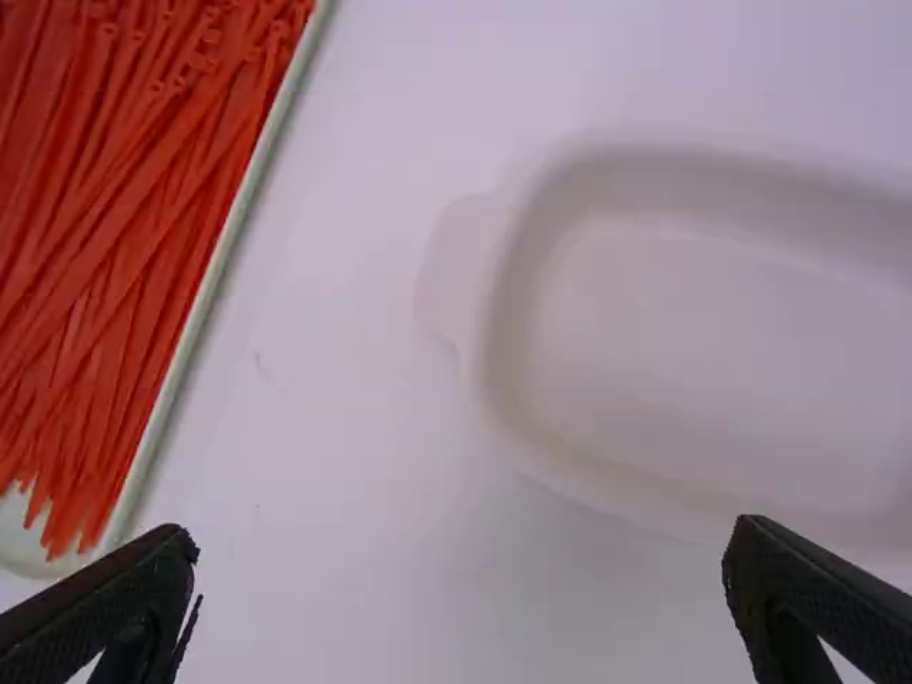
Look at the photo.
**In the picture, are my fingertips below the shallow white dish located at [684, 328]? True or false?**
true

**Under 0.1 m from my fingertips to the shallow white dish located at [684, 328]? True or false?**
false

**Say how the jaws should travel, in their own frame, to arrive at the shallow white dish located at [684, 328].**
0.094 m to the right, 0.022 m down and 0.146 m forward

